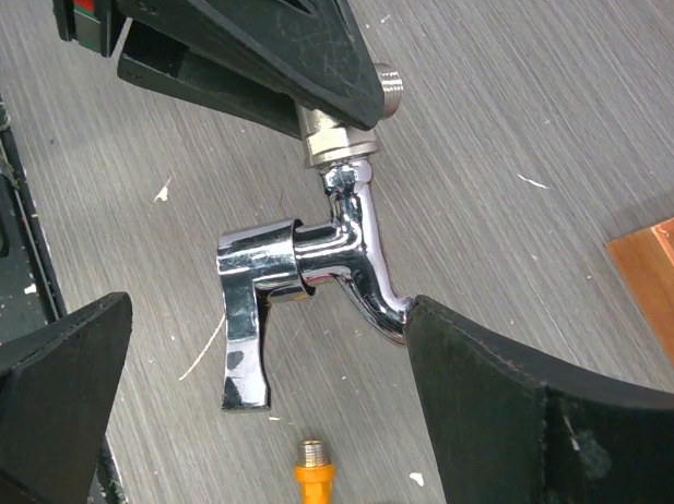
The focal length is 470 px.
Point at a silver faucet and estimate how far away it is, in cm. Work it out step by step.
Pixel: (281, 258)
Edges: (216, 261), (381, 253)
Size in pixels = sqrt((381 - 216)^2 + (261 - 253)^2) = 165 px
Real size ≈ 5.4 cm
Distance from the camera = focal length * real size / size in pixels = 470 * 5.4 / 165 = 15.4 cm
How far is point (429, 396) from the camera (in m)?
0.127
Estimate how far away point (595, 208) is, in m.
0.365
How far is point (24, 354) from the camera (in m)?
0.095
